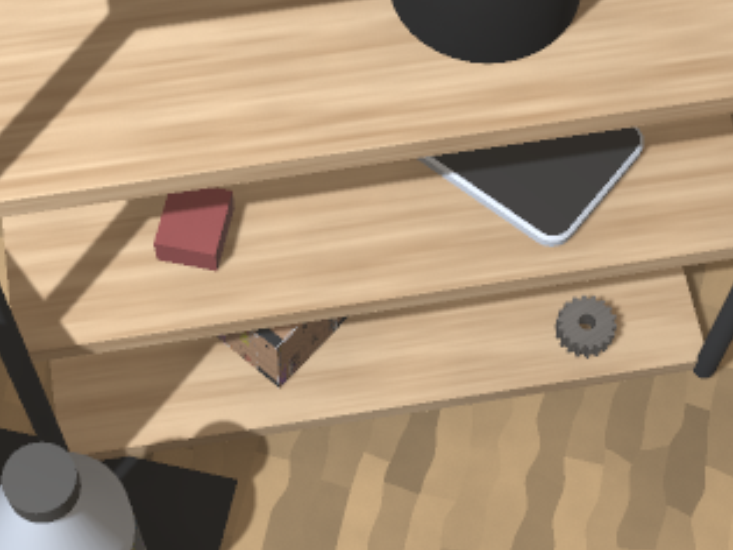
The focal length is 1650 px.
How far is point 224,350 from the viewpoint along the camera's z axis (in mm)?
859

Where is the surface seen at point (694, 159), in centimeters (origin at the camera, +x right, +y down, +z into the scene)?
(15.0, -5.2, 76.3)

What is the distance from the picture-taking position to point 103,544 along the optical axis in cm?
68.8

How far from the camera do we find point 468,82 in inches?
24.55

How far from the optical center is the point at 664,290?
0.88 meters

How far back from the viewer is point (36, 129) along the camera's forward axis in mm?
611

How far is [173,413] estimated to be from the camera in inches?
33.19

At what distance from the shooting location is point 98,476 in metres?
0.69

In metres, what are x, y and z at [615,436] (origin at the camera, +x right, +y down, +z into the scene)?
(0.128, 0.084, 0.857)

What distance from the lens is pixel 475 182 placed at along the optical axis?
746 millimetres

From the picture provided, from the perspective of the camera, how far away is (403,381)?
2.800ft

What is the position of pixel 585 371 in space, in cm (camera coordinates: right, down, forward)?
(11.3, 5.0, 85.8)
